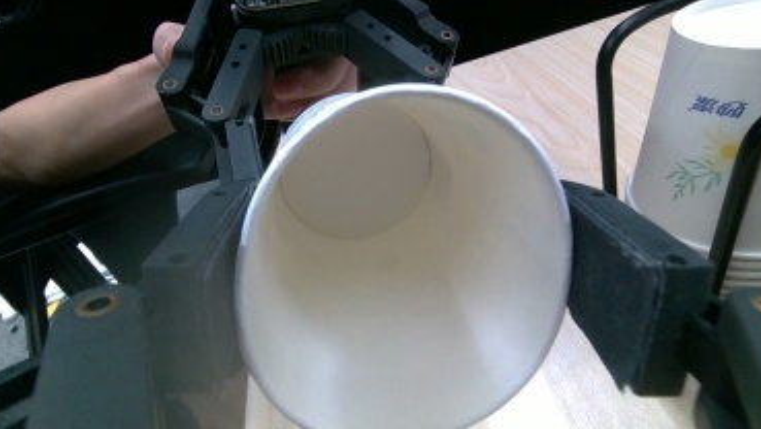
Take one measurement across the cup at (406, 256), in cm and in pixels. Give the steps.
Physical span ~ 6.0 cm
Endpoints: (238, 256), (570, 256)
Span in pixels = 570 - 238 = 332 px
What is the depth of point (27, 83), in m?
0.805
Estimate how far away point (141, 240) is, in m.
0.434
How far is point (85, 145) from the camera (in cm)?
35.9
